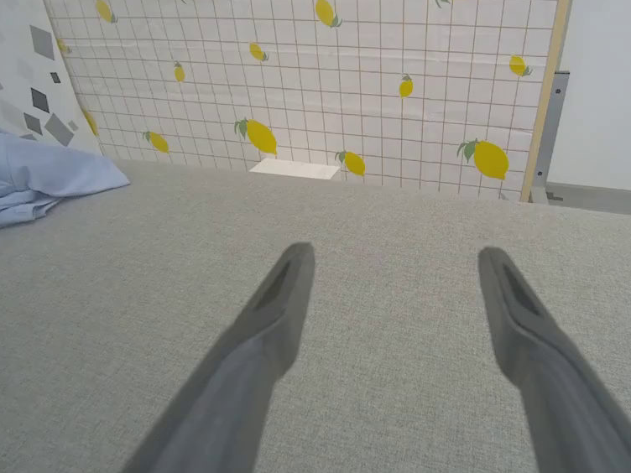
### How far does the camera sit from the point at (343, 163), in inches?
41.9 in

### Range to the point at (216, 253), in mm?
397 mm

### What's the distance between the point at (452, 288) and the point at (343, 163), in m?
0.774 m

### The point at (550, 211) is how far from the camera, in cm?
41.8 cm

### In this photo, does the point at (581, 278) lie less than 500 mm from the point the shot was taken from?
yes

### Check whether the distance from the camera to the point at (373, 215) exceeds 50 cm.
no

